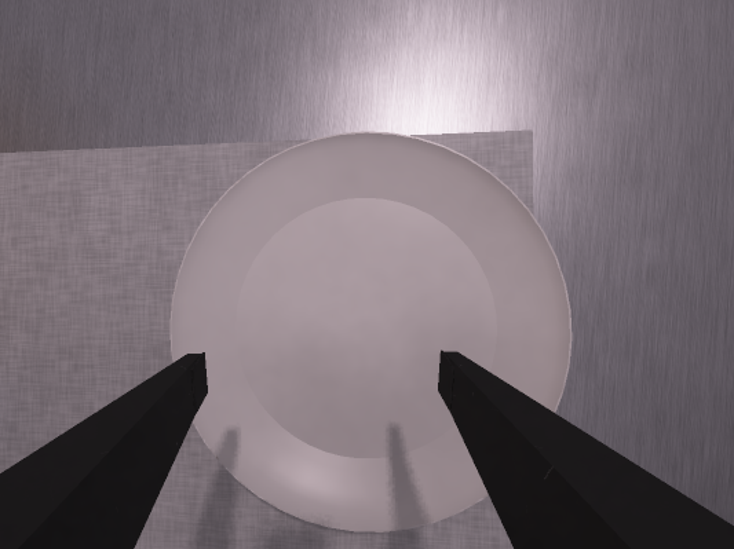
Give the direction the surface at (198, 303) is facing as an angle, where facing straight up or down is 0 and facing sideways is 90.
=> 32 deg
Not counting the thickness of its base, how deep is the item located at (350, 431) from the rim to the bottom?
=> 2.2 centimetres
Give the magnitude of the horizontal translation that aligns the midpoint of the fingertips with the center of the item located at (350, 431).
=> 1.3 centimetres
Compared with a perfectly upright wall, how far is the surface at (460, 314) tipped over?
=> 90 deg
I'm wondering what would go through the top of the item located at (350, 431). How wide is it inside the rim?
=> 23.7 centimetres
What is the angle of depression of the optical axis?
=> 87 deg
